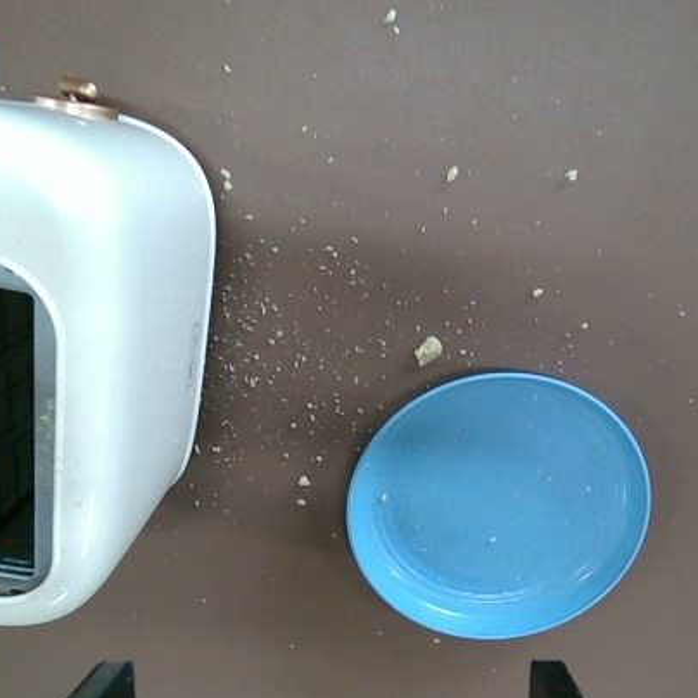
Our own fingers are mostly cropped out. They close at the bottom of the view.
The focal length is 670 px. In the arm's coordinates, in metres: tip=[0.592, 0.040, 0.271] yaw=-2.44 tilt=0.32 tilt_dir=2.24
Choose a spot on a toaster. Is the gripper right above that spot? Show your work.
Toaster: pixel (50, 220)
Where the gripper would land: (363, 347)
Error right in the image ≈ -0.105 m
Error up in the image ≈ 0.096 m
Image right, in the arm's axes = (cos(yaw), sin(yaw)) = (cos(-2.44), sin(-2.44)) = (-0.764, -0.645)
Image up, in the arm's axes = (-sin(yaw), cos(yaw)) = (0.645, -0.764)
Move = error right × image right + error up × image up = -0.105 × (-0.764, -0.645) + 0.096 × (0.645, -0.764) = (0.142, -0.006) m
New position = tip + move = (0.592, 0.040) + (0.142, -0.006) = (0.734, 0.034) m
Length of the move = √(0.142² + (-0.006)²) = 0.142 m
Lined up (within 0.02 m)? 0.142 ≥ 0.02, so no
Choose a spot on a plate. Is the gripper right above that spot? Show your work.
Plate: pixel (500, 496)
Where the gripper would land: (363, 347)
Error right in the image ≈ 0.090 m
Error up in the image ≈ -0.105 m
Image right, in the arm's axes = (cos(yaw), sin(yaw)) = (cos(-2.44), sin(-2.44)) = (-0.764, -0.645)
Image up, in the arm's axes = (-sin(yaw), cos(yaw)) = (0.645, -0.764)
Move = error right × image right + error up × image up = 0.090 × (-0.764, -0.645) + (-0.105) × (0.645, -0.764) = (-0.136, 0.022) m
New position = tip + move = (0.592, 0.040) + (-0.136, 0.022) = (0.456, 0.062) m
Length of the move = √((-0.136)² + 0.022²) = 0.138 m
Lined up (within 0.02 m)? 0.138 ≥ 0.02, so no
